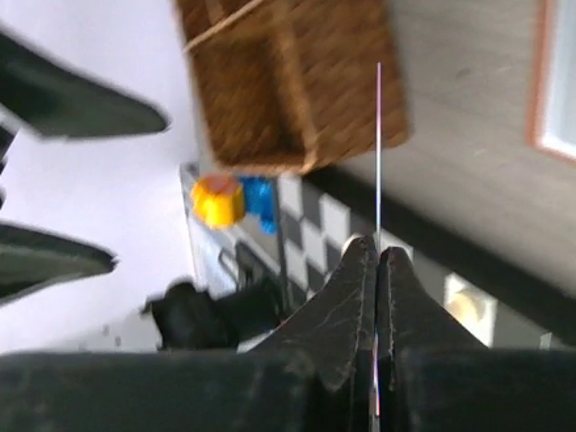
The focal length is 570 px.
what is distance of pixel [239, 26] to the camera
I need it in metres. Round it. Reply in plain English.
Measured from the camera, pixel [239, 26] is 0.45 metres away.
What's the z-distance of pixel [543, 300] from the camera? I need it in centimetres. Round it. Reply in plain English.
The estimated depth of pixel [543, 300] from the camera is 29 centimetres.
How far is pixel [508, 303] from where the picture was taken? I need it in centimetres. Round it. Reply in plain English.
Pixel [508, 303] appears at a camera distance of 29 centimetres.
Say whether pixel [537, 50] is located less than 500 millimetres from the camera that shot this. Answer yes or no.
yes
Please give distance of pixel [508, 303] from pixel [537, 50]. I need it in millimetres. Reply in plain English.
Between pixel [508, 303] and pixel [537, 50], the distance is 134 millimetres.
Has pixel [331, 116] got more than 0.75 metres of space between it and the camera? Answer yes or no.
no
